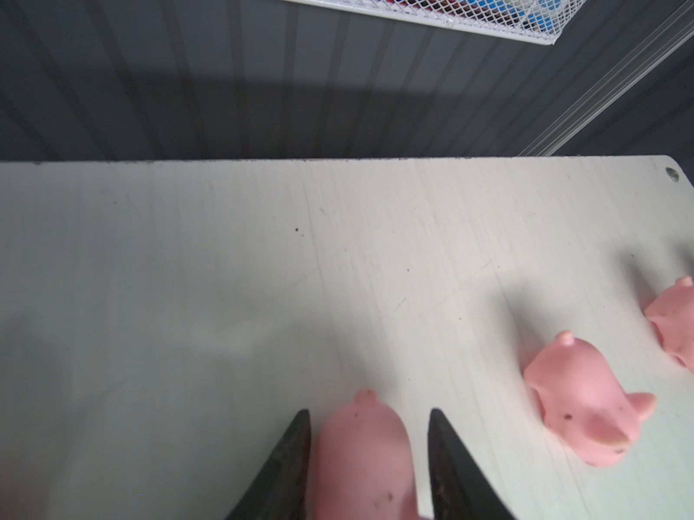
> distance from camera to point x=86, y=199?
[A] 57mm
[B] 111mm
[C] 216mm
[B] 111mm
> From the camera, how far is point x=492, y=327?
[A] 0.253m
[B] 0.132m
[B] 0.132m
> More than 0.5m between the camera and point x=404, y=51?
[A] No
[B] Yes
[A] No
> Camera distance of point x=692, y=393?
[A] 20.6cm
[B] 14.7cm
[B] 14.7cm
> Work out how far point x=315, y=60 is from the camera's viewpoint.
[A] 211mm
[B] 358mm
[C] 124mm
[B] 358mm
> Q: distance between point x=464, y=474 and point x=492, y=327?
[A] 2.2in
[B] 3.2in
[B] 3.2in
